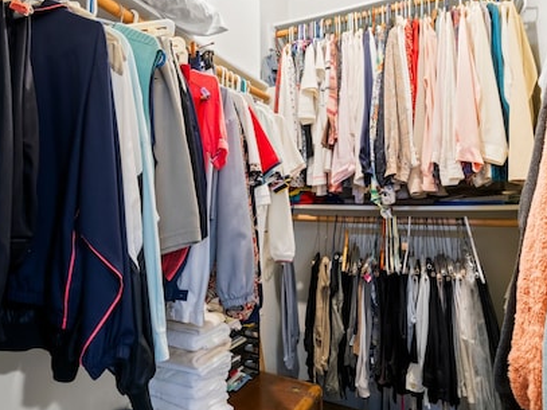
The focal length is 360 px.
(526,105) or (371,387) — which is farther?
(371,387)

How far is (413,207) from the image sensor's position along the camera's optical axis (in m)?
1.82

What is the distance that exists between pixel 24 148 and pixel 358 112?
59.0 inches

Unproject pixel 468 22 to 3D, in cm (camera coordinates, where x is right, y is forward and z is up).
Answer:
(79, 170, 76)

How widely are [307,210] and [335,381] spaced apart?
926mm

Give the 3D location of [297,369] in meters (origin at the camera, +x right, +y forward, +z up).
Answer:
(0.13, 2.15, -0.98)

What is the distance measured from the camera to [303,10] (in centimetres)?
245

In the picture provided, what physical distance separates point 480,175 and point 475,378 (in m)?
0.85

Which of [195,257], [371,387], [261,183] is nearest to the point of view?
[195,257]

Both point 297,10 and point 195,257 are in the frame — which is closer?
point 195,257

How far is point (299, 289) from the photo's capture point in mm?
2336

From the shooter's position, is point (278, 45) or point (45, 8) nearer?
point (45, 8)

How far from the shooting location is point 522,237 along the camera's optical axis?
0.64 m

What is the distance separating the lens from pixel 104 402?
3.57 ft

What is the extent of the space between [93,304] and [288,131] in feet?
3.65

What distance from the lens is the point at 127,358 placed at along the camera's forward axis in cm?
59

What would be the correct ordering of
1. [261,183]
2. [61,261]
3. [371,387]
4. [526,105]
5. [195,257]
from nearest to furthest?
[61,261] < [195,257] < [261,183] < [526,105] < [371,387]

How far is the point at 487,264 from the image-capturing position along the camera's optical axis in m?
2.02

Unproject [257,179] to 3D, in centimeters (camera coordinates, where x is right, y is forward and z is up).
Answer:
(-6, 118, 8)

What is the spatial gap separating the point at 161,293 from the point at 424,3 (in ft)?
6.17

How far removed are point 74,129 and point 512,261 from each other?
6.86ft

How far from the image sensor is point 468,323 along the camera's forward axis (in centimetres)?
169

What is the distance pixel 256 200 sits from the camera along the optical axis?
1.20m
